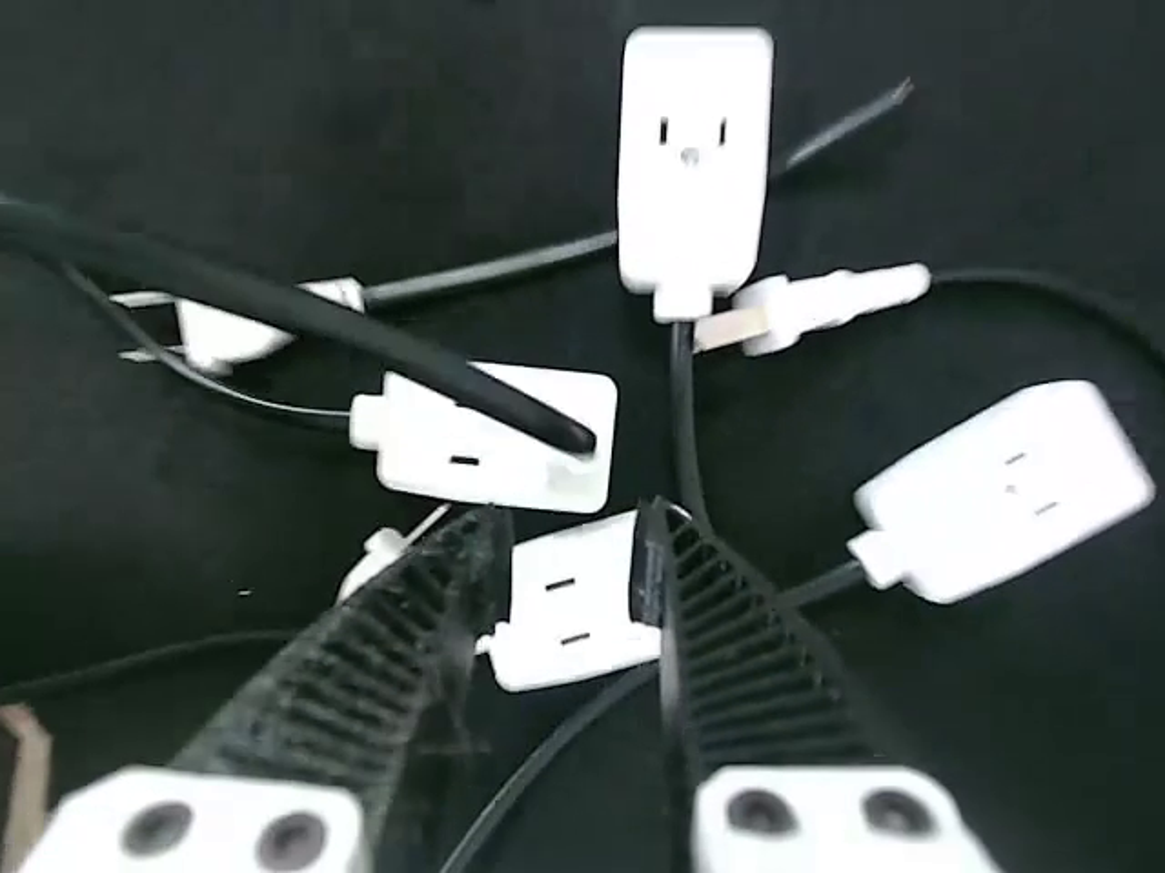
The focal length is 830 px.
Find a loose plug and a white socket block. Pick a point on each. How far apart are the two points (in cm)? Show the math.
Loose plug: at (809, 302), depth ≈ 17.2 cm
White socket block: at (567, 612), depth ≈ 17.0 cm
Offset across the image ≈ 8.1 cm
Depth offset = 17.2 - 17.0 = 0.2 cm
Total distance = sqrt(offset across the image^2 + depth offset^2) = sqrt(8.1^2 + 0.2^2) = 8.1 cm
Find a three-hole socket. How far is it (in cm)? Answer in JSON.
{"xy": [692, 157], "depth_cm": 16.9}
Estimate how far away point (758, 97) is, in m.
0.168
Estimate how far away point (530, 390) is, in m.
0.172
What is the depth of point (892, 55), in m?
0.191
